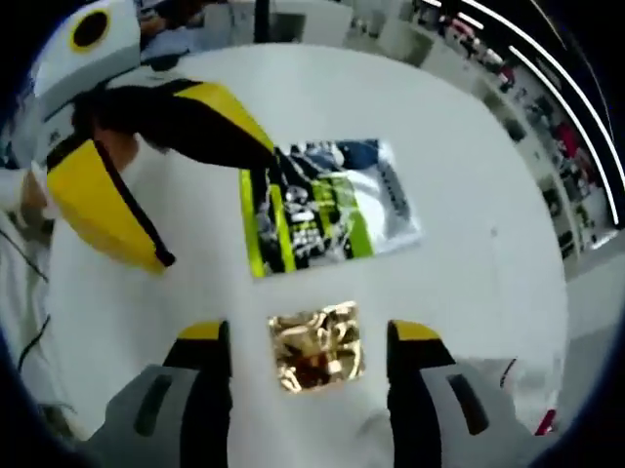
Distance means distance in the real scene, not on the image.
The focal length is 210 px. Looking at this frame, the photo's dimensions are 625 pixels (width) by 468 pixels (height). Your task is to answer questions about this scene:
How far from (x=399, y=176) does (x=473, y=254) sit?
13.5cm

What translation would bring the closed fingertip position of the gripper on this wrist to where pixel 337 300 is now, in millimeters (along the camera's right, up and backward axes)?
(9, 3, -27)

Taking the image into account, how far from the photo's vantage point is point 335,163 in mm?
199

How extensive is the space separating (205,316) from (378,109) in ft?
1.07

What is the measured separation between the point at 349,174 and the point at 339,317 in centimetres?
13.3

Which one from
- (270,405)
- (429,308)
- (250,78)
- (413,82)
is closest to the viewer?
(270,405)

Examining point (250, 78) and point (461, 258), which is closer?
point (461, 258)

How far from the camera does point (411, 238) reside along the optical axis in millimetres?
186

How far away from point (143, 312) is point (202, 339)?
0.10m

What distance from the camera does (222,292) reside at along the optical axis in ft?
0.47

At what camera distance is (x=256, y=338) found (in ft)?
0.44

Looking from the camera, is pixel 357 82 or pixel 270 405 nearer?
pixel 270 405

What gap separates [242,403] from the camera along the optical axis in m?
0.11

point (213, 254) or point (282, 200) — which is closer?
point (213, 254)

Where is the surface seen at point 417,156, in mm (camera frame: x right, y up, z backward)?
(138, 100, -232)

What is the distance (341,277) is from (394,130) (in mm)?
212

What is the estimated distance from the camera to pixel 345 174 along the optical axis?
0.643 feet

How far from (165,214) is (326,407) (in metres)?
0.21

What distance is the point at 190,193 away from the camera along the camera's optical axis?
0.537ft

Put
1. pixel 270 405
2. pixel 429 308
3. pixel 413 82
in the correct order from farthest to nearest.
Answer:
1. pixel 413 82
2. pixel 429 308
3. pixel 270 405

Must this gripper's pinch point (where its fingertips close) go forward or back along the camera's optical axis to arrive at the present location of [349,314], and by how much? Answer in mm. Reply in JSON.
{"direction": "forward", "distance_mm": 24}

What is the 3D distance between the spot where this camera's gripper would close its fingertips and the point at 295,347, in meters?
0.04

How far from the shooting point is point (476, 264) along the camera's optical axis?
192 millimetres

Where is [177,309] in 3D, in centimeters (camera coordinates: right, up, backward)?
(-10.5, -6.0, -13.0)

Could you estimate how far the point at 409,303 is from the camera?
0.534 ft

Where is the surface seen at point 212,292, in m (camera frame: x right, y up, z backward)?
(-0.075, -0.045, -0.141)

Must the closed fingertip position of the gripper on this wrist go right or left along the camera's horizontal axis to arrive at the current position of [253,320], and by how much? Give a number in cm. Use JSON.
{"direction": "left", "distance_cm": 5.4}
